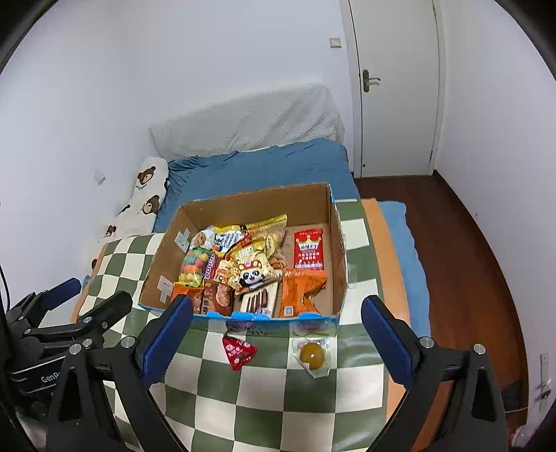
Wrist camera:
[request] Tell me how far it is between the point at (336, 112) and the green-and-white checked cloth seen at (222, 400).
[A] 170.9 cm
[B] 91.8 cm
[reply] [A]
[request] For this image, determine the depth of the green-and-white checked cloth seen at (222, 400).
[A] 27.2 cm
[B] 44.8 cm
[C] 73.8 cm
[reply] [A]
[request] Can you tell me whether the small red triangular snack packet seen at (239, 352) or the point at (336, 112) is closer to the camera?
[A] the small red triangular snack packet seen at (239, 352)
[B] the point at (336, 112)
[reply] [A]
[request] Give me the range from the camera to the point at (337, 358).
[A] 75.9 cm
[B] 46.0 cm
[C] 16.9 cm
[D] 27.9 cm
[reply] [D]
[request] Camera-to-point at (334, 133) range?
[A] 230.8 cm
[B] 145.8 cm
[reply] [B]
[request] How far does the point at (358, 91) sit from the small red triangular snack packet seen at (239, 352)?
[A] 317.3 cm
[B] 90.4 cm
[C] 169.4 cm
[reply] [C]
